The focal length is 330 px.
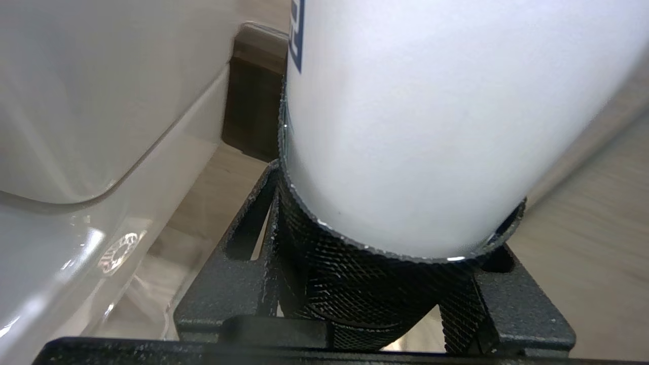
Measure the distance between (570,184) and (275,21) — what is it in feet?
1.055

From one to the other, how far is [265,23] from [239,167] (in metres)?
0.195

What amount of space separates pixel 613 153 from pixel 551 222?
93 millimetres

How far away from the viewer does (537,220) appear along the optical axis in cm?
34.2

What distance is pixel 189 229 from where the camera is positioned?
0.591 meters

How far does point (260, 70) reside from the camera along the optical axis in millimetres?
316

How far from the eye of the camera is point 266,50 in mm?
309

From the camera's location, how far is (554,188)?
312 millimetres

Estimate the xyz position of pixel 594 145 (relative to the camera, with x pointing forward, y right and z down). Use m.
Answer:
(0.279, 0.237, -0.032)

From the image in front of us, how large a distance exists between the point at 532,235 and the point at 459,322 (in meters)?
0.342

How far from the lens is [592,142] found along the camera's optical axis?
27.8 cm

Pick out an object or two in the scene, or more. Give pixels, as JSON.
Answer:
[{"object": "white bottle", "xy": [431, 126]}]

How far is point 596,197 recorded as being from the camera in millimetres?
311

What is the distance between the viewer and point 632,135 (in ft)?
0.873

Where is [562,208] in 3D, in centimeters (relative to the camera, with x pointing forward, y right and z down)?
(32.5, 24.2, 2.7)
